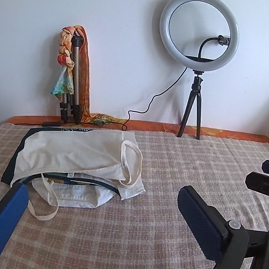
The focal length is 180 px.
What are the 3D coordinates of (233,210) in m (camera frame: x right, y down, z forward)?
(0.239, 0.173, 0.351)

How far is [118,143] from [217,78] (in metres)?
0.44

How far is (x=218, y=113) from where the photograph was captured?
0.66 meters

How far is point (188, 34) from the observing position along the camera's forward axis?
0.51 m

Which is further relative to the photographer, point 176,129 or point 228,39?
point 176,129

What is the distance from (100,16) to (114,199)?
0.52 m

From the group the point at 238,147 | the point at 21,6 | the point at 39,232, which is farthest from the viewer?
the point at 238,147

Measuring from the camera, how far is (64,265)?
0.22 meters

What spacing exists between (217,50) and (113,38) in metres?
0.34

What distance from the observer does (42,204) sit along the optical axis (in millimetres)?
314

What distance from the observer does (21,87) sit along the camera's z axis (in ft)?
1.91

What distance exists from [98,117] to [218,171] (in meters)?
0.44

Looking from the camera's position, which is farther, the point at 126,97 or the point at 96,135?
the point at 126,97

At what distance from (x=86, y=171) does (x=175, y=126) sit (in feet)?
1.42

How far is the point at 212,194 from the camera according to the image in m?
0.39

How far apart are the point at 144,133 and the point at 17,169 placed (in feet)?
1.32

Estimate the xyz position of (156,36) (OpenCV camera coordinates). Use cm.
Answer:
(8.4, -31.1, 51.8)

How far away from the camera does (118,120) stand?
657 millimetres

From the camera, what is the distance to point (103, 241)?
0.27 meters

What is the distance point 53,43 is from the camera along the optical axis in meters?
0.51

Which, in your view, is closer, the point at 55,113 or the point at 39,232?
the point at 39,232

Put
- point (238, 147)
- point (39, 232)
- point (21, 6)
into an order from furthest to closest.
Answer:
point (238, 147) > point (21, 6) > point (39, 232)

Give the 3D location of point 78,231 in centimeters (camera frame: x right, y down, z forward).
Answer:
(-9.3, 17.6, 27.8)
